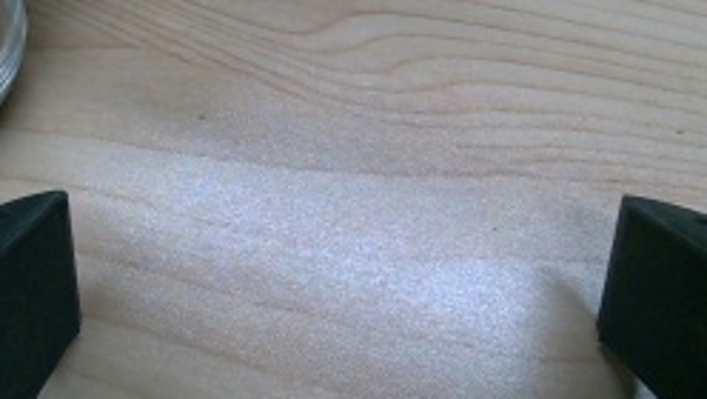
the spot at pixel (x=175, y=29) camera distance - 7 cm
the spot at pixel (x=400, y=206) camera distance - 6 cm
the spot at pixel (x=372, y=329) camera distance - 6 cm
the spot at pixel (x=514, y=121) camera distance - 7 cm
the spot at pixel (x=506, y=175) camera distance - 7 cm
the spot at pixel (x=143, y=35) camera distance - 7 cm
